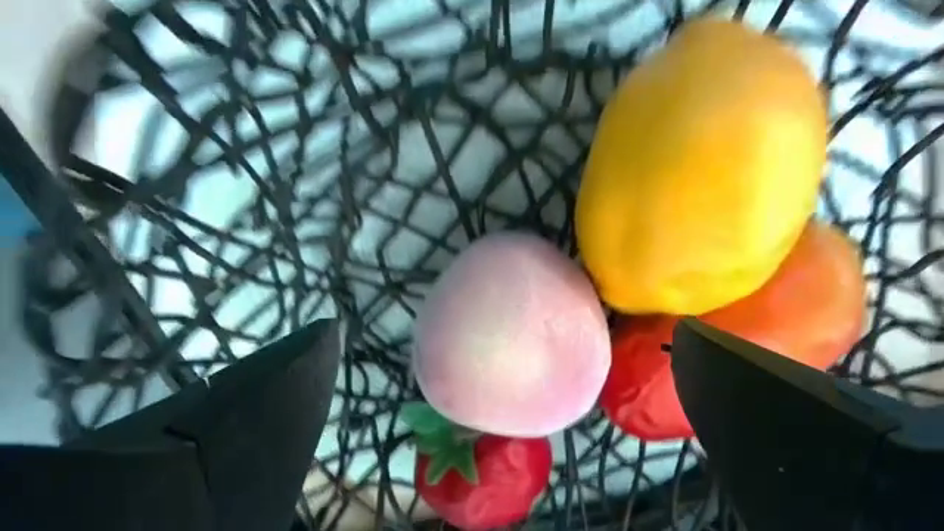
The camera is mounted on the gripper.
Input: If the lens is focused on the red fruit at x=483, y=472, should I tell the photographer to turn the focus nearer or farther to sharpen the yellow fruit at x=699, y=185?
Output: nearer
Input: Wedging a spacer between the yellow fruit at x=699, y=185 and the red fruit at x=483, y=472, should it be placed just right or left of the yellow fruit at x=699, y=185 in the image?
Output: left
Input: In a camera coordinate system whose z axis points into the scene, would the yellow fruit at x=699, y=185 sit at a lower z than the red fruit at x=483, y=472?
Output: yes
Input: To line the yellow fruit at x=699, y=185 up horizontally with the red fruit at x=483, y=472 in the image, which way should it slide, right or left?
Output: left
